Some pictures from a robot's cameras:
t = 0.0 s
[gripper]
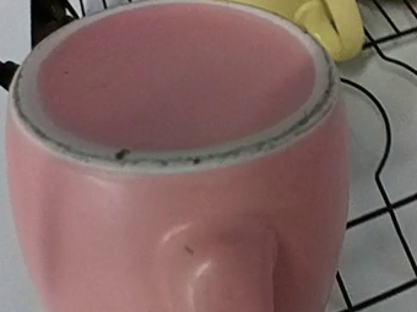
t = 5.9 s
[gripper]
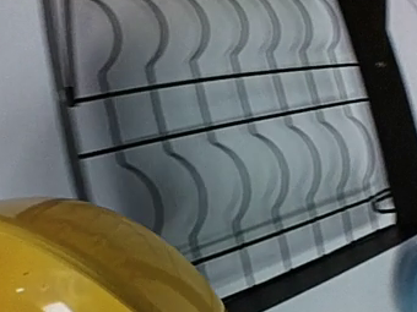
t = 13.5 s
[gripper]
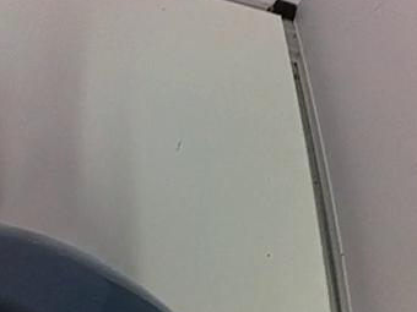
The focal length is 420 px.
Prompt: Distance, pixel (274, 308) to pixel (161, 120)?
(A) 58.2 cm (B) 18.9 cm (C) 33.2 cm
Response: B

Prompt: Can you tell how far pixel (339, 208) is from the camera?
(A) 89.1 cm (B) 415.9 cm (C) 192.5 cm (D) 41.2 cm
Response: D

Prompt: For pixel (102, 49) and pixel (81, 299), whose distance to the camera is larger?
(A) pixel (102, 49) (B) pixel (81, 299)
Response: A

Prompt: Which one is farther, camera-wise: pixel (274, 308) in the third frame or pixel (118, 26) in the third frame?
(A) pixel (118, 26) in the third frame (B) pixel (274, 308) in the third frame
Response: A

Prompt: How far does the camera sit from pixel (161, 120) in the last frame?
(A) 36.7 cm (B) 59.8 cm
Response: A

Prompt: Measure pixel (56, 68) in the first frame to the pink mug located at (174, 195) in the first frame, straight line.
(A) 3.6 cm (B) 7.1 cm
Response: A

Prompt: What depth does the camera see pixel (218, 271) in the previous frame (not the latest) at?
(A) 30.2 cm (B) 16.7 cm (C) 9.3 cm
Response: A

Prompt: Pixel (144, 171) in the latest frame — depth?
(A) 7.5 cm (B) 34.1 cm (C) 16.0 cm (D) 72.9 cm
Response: B

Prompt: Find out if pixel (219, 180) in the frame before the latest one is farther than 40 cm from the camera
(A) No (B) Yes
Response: A

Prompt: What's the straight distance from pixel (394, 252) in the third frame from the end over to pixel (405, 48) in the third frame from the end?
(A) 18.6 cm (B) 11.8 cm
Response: B

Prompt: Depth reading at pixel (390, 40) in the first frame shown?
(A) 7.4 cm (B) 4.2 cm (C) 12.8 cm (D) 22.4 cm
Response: D

